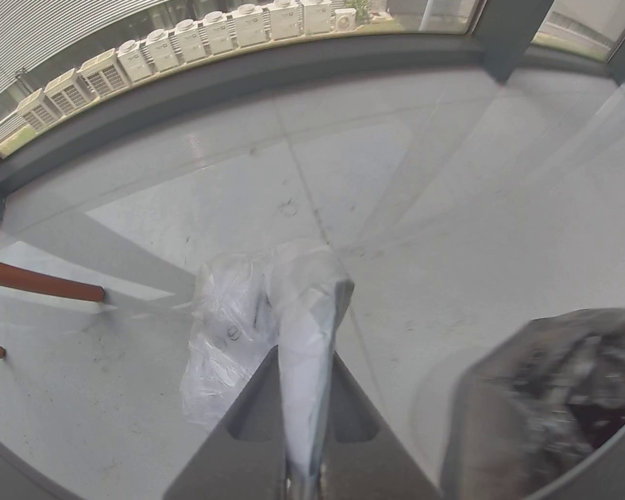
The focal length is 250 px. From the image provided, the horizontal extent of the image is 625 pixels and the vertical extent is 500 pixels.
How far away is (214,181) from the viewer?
39.9cm

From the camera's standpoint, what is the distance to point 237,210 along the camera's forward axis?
388 mm

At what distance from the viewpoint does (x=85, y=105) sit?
0.354 m

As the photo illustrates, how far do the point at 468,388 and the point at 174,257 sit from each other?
1.643 ft

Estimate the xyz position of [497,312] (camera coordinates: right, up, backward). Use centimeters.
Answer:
(31.1, -11.1, -36.7)

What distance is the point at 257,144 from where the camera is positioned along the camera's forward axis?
42.4 cm

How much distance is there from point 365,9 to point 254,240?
56.6 centimetres

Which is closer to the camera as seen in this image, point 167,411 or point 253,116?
point 167,411

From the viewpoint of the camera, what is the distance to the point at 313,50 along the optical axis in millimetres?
439

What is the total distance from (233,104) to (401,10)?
1.552 ft

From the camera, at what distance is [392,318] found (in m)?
0.358

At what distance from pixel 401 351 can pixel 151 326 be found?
368mm

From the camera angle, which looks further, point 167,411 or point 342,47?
point 342,47

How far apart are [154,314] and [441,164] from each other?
0.562m

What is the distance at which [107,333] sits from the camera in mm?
317

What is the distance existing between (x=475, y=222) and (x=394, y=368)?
286 millimetres

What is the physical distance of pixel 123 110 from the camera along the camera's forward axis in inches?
14.57

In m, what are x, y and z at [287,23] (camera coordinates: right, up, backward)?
(-0.045, 0.468, -0.391)

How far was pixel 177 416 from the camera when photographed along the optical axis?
0.977 feet

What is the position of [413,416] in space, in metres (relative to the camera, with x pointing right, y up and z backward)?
(0.148, -0.245, -0.321)
